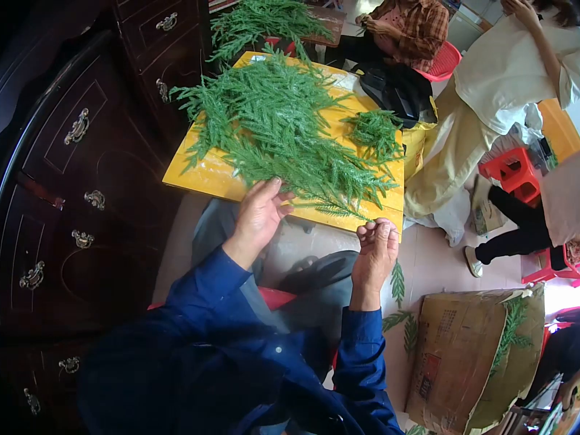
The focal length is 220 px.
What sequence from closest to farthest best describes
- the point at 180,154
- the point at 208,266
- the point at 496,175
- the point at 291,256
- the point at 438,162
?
the point at 208,266
the point at 180,154
the point at 438,162
the point at 291,256
the point at 496,175

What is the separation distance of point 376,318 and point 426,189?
2.566 feet

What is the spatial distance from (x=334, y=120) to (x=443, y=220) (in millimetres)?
866

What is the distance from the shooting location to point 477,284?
3.418 feet

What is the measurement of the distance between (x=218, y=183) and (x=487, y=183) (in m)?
1.387

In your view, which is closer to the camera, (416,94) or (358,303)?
(358,303)

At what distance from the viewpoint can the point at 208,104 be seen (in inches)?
19.72

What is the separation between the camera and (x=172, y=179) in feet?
1.591

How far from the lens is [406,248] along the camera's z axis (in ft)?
3.367

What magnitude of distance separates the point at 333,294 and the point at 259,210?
0.867ft

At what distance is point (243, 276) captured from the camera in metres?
0.386

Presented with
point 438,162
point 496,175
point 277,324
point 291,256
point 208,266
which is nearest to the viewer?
point 208,266

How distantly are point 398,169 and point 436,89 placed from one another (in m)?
0.845

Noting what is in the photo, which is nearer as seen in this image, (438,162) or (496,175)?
(438,162)

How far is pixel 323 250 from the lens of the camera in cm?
98.6

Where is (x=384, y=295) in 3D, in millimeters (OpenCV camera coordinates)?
(450, 379, 964)

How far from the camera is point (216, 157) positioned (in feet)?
1.675

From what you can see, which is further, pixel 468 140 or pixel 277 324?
pixel 468 140

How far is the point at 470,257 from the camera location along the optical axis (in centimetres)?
103.7

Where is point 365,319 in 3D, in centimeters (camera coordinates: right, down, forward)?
(12.9, 17.9, 34.5)

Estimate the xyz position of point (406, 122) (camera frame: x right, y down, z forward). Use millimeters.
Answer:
(360, -298, 583)

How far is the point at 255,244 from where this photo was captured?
35.6 cm

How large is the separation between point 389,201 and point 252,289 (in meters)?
0.388
